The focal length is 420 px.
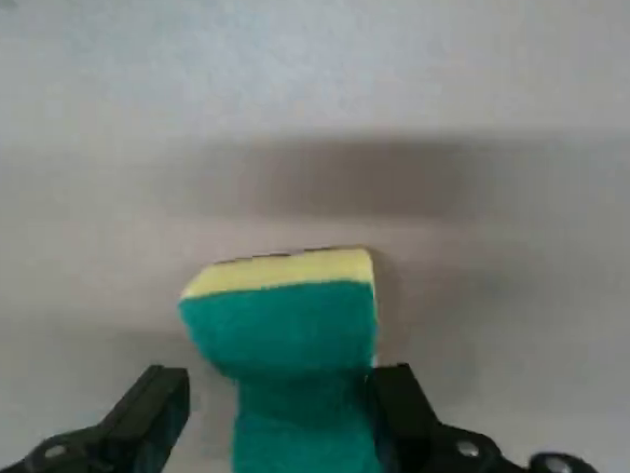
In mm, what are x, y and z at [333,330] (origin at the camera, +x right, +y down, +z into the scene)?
(6, 30, 133)

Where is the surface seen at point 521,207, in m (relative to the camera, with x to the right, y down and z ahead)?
(0.076, -0.010, 0.154)

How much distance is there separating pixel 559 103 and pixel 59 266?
0.680 ft

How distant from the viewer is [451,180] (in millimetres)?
154

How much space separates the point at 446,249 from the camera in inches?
6.36

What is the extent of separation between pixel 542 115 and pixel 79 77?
0.17 metres

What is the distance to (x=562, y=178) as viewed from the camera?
0.15 m

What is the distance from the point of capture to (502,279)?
162 millimetres

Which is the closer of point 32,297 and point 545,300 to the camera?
point 545,300

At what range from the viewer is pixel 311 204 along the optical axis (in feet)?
0.53

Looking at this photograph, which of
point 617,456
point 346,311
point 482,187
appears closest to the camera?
point 346,311

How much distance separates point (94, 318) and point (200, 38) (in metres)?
0.13

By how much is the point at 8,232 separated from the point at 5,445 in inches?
4.68

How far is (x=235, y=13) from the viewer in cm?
14.6

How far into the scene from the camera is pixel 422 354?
17.5 cm

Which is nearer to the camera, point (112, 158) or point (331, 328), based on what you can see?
point (331, 328)

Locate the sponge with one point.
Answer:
[287, 357]

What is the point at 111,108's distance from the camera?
0.16m
